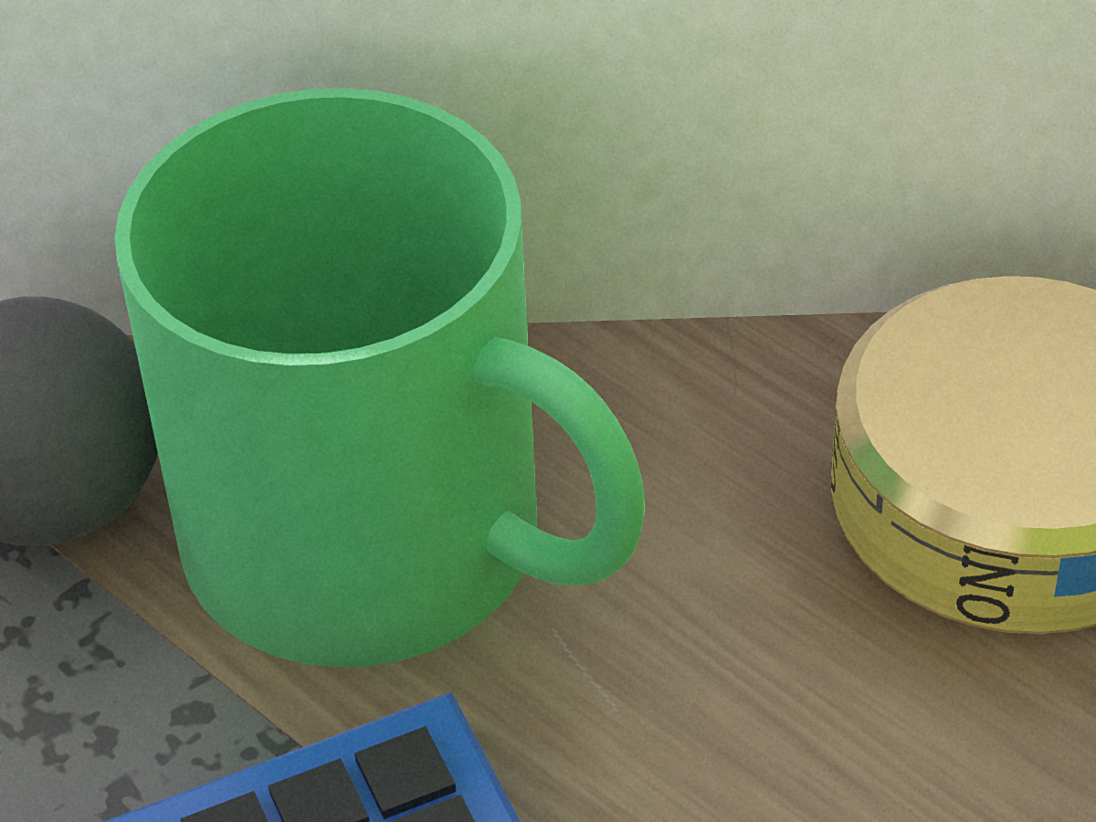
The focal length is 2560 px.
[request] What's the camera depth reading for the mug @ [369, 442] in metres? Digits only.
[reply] 0.514
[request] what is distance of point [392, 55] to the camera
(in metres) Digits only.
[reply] 0.575
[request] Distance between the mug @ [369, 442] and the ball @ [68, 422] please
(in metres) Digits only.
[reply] 0.080
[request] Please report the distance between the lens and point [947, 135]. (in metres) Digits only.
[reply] 0.594
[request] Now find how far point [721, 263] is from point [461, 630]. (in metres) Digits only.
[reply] 0.118
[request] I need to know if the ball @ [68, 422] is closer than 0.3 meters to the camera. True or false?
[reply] false
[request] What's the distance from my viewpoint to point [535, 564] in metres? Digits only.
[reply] 0.551
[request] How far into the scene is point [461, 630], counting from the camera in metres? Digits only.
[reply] 0.569
